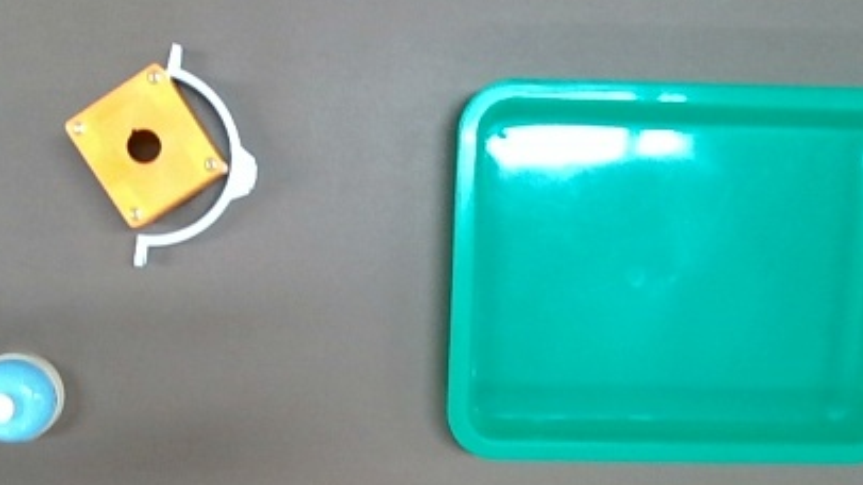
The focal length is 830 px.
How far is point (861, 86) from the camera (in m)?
0.577
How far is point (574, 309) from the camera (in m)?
0.599
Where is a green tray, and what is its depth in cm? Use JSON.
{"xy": [691, 260], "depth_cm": 59.4}
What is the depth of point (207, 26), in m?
0.565
